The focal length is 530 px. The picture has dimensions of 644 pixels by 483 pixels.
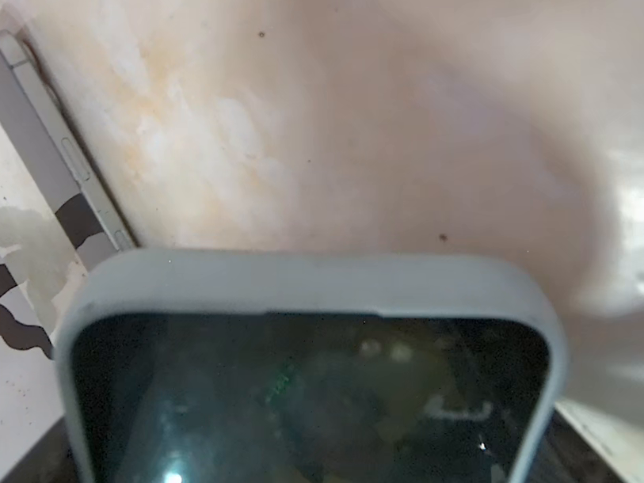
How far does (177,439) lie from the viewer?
0.086 meters

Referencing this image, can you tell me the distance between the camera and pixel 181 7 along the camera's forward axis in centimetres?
11.9

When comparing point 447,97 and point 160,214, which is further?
point 160,214

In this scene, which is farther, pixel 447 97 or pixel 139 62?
pixel 139 62

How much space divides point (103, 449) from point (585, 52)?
8.6cm

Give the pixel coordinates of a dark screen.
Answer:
(308, 461)

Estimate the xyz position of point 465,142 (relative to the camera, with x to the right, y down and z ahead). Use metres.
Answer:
(0.024, -0.016, 0.088)

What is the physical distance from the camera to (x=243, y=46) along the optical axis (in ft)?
0.369

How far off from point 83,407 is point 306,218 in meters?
0.066

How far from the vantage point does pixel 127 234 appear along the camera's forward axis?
0.226m

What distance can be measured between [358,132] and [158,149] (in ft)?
0.290

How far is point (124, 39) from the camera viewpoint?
5.73 inches

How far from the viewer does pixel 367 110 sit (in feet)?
0.324

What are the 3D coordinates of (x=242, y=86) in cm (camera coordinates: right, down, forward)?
(-1.9, -3.4, 12.1)

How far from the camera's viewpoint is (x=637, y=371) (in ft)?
0.305

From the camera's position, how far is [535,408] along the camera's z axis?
87 mm

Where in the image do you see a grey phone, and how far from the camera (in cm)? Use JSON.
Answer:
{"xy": [40, 131], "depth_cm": 20.9}

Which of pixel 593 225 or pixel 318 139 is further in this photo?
pixel 318 139

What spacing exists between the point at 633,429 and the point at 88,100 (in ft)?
0.593
